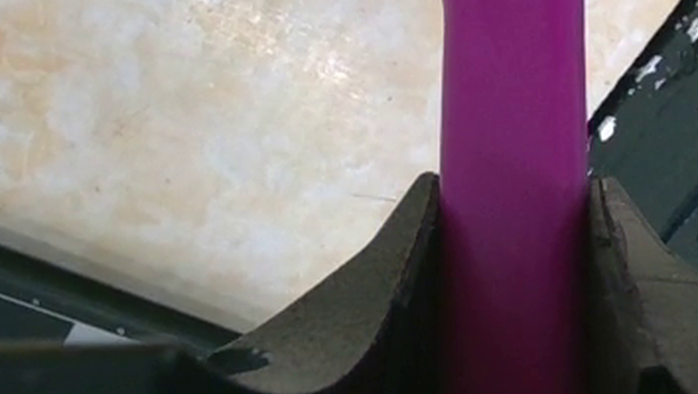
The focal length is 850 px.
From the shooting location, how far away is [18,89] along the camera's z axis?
358mm

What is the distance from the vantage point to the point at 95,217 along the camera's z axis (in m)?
0.39

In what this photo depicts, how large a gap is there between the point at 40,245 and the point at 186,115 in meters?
0.09

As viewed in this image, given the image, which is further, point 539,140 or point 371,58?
point 371,58

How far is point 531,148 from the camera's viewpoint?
123 millimetres

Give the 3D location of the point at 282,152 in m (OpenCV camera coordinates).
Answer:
(-0.026, -0.019, 0.368)

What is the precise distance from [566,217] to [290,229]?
10.80 inches

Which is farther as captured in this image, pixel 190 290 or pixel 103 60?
pixel 190 290

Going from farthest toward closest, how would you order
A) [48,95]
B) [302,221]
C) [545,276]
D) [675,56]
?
[302,221]
[48,95]
[675,56]
[545,276]

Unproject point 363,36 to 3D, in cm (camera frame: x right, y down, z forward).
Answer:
(0.6, -6.3, 33.6)

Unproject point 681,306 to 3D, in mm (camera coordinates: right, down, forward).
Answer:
(36, 12, 89)

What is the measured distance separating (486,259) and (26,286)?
1.001 ft

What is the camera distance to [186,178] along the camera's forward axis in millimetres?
378

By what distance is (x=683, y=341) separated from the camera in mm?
80

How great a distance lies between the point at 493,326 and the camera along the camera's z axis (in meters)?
0.12

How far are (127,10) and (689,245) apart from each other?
260 millimetres

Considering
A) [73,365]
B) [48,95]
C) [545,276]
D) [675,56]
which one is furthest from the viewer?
[48,95]

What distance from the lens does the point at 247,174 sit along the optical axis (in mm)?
375

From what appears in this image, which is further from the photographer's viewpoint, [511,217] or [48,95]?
[48,95]

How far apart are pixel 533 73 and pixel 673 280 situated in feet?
0.14

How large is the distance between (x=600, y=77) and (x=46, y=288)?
0.25 meters

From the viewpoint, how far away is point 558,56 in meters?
0.12

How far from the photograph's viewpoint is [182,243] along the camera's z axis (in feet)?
1.30
